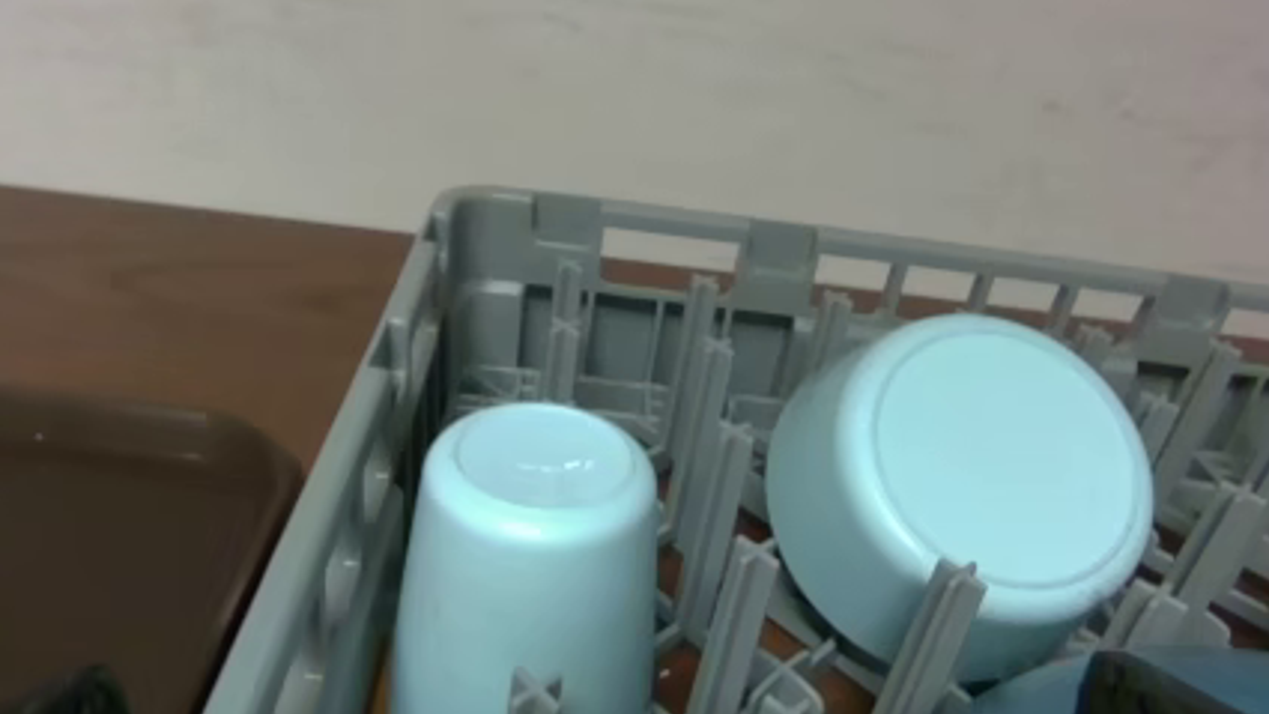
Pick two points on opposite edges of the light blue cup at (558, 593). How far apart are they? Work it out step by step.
Actual span ≈ 6.0 cm
Edges: (405, 588), (653, 597)
Span in the image = √((653 - 405)² + (597 - 588)²) = 248 px
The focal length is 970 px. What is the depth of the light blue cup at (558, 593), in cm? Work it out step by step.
Distance from the camera = focal length × actual span / span in the image = 970 × 6.0 / 248 = 23.5 cm
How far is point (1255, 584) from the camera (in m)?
0.394
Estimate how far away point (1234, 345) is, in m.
0.439
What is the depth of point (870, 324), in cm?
43.8
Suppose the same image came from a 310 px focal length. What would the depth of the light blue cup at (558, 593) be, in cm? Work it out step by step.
Distance from the camera = focal length × actual span / span in the image = 310 × 6.0 / 248 = 7.5 cm
